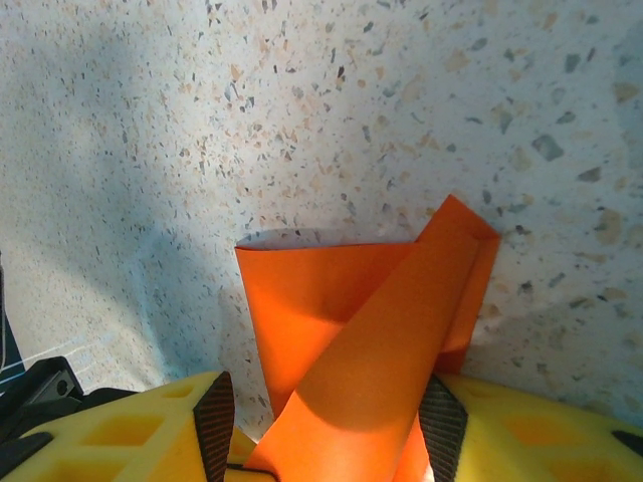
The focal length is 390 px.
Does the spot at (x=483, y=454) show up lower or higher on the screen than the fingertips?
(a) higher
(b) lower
b
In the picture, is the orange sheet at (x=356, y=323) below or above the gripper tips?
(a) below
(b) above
b
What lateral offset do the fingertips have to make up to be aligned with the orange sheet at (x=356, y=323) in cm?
0.6 cm right
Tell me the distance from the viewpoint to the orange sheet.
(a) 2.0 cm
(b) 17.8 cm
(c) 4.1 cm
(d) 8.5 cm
d
